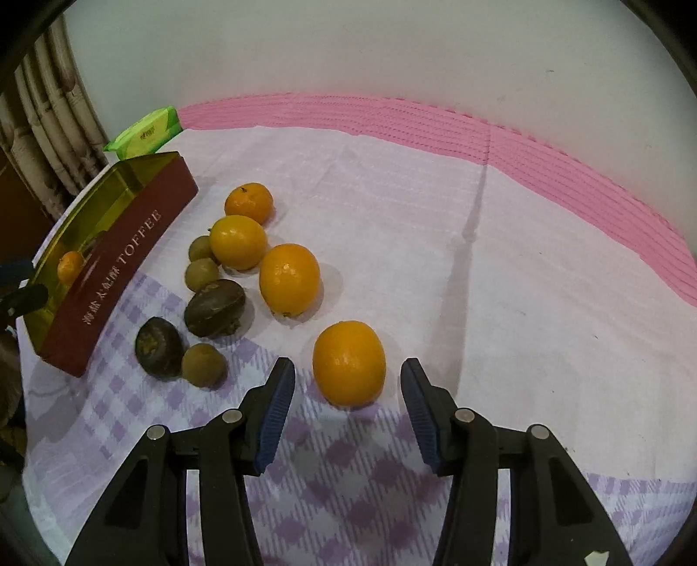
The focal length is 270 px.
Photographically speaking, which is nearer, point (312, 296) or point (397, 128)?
point (312, 296)

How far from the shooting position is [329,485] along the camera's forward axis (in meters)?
0.108

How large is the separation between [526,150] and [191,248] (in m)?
0.381

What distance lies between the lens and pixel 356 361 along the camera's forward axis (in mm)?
112

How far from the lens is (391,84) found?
0.305 metres

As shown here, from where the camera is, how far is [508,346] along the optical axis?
0.135 metres

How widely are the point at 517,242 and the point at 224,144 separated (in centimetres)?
35.2

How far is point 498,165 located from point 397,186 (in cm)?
12.7

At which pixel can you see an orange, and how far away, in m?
[348, 360], 0.112 m

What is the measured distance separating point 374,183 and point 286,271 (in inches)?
5.00

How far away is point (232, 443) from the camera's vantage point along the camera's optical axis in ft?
0.218

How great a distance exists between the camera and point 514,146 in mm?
251

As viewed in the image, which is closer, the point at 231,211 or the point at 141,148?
the point at 231,211

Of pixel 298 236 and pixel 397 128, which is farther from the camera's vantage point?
pixel 397 128

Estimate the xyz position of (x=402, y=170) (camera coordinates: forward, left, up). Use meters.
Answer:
(0.224, -0.052, 0.114)

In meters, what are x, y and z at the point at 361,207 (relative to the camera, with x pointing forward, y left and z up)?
(0.201, -0.012, 0.068)

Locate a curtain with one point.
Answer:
(47, 130)

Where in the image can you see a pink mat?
[566, 160]

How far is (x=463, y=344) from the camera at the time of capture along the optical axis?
136 mm

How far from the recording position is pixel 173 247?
0.640 ft

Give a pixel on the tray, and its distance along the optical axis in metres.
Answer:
(118, 265), 0.167 metres
